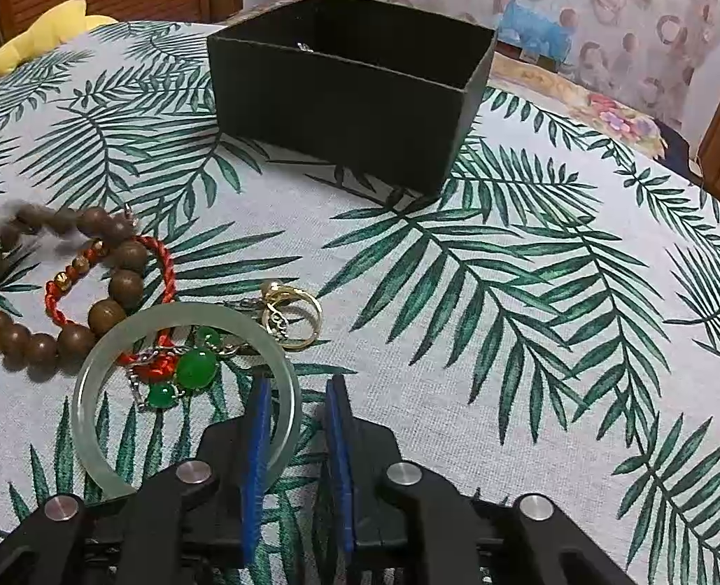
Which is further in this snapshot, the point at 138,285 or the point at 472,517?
the point at 138,285

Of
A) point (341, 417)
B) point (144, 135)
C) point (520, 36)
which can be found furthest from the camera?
point (520, 36)

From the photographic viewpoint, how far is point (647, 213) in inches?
8.74

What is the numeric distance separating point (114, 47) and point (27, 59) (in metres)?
0.363

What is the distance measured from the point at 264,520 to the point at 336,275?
92mm

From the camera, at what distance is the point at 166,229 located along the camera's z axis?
6.61 inches

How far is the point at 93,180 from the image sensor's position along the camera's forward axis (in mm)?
184

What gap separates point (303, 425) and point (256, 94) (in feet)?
0.511

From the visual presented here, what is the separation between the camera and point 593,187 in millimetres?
229

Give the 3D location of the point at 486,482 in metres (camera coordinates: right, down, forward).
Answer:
(0.040, 0.057, 0.119)

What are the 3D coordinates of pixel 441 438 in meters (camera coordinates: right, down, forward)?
(0.026, 0.045, 0.127)

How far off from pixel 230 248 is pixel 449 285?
3.44 inches

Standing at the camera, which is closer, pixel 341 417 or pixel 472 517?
pixel 472 517

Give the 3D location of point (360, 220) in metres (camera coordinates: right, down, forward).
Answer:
(0.000, -0.031, 0.183)

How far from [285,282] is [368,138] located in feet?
0.260

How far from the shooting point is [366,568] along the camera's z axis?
2.71 inches

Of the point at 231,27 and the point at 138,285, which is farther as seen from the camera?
the point at 231,27

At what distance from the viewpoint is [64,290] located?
0.463 ft

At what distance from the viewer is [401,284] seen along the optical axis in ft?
0.537

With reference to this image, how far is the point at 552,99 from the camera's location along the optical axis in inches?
40.96

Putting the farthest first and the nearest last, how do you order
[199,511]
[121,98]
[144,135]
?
[121,98]
[144,135]
[199,511]

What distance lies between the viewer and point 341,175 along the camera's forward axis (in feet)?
0.664

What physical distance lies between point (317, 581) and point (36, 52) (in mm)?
772
